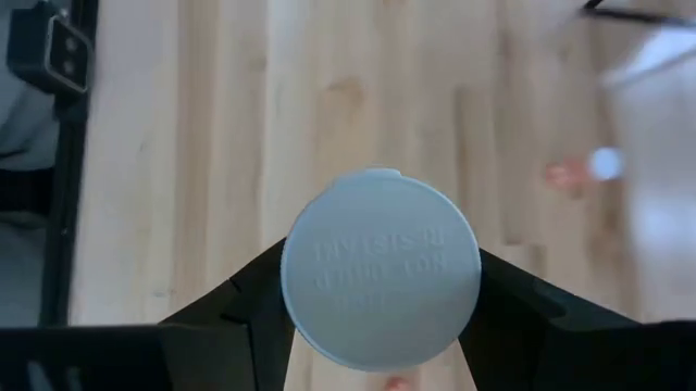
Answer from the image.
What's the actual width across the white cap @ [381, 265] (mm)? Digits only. 45
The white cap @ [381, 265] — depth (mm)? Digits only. 80
